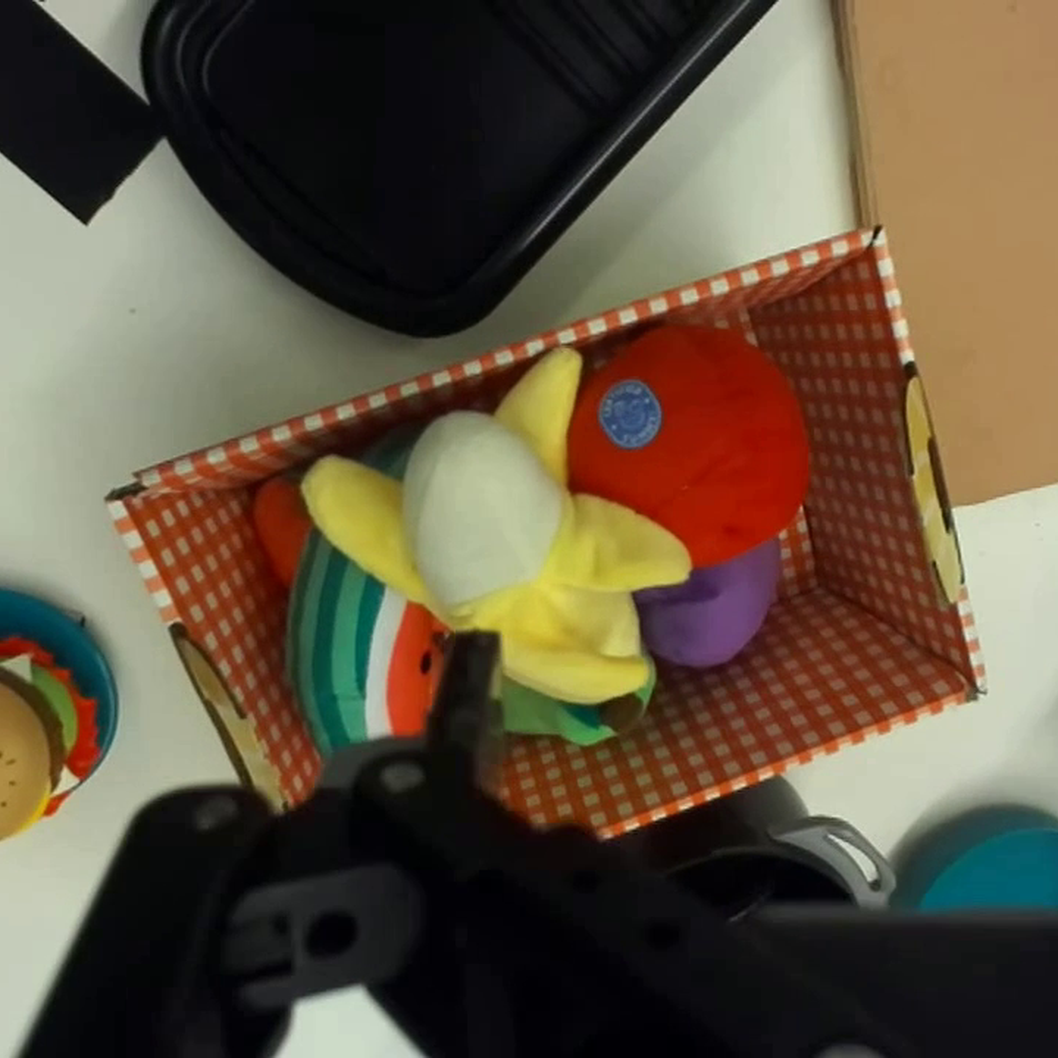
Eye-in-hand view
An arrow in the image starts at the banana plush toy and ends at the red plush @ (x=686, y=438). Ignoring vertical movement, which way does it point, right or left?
right
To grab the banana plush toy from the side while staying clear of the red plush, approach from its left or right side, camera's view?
left
